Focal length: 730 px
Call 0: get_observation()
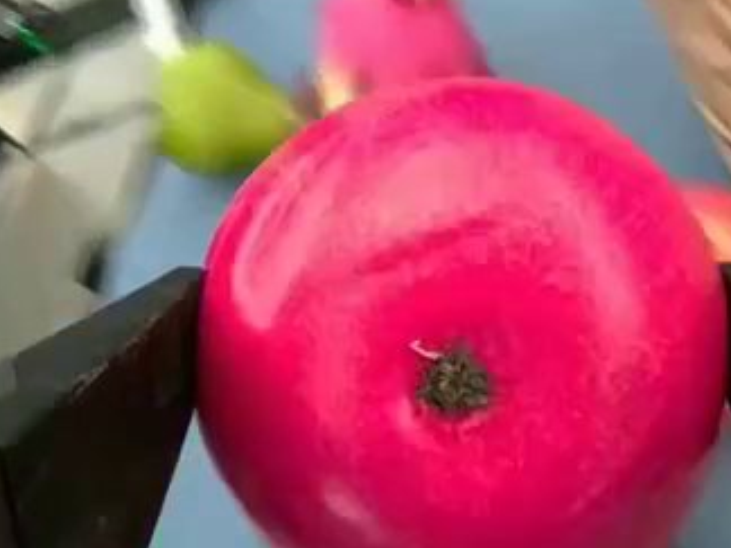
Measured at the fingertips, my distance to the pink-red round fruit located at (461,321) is 2.6 cm.
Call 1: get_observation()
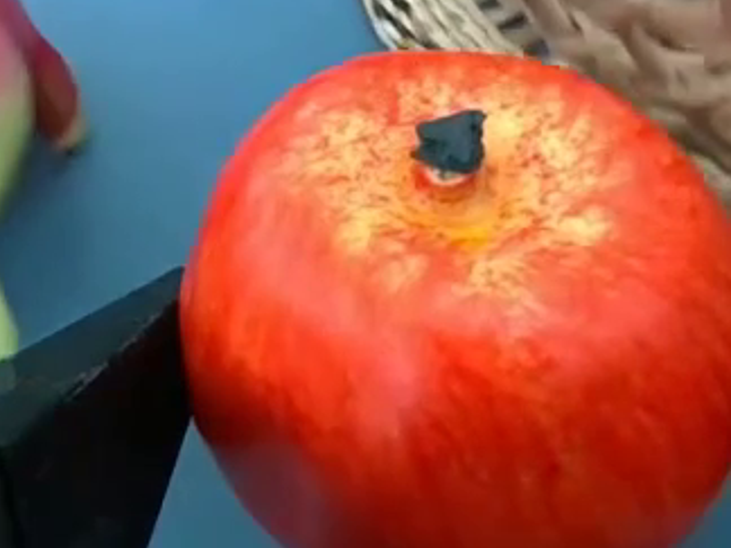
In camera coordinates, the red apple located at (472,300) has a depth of 7.5 cm.
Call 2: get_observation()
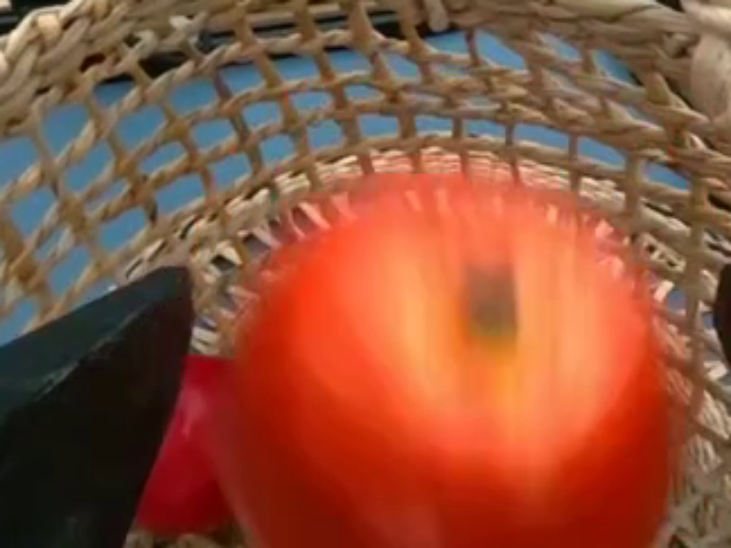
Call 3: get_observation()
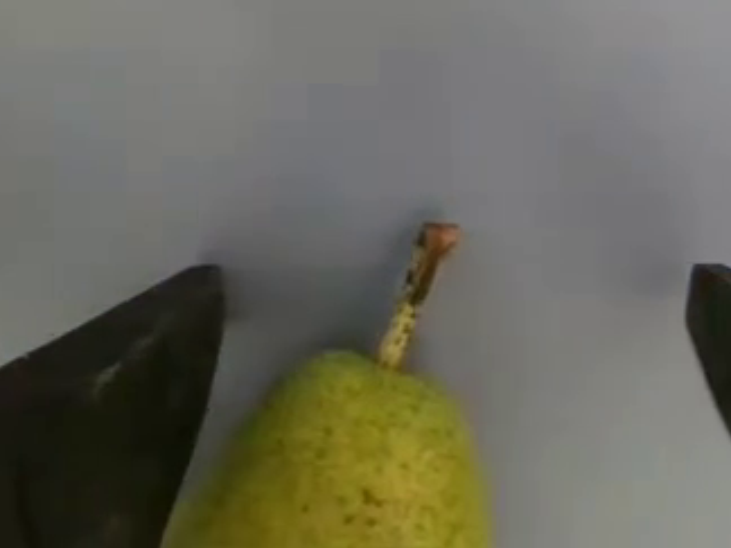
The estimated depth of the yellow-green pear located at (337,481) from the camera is 9.6 cm.
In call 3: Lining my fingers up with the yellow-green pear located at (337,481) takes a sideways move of 1.6 cm to the left.
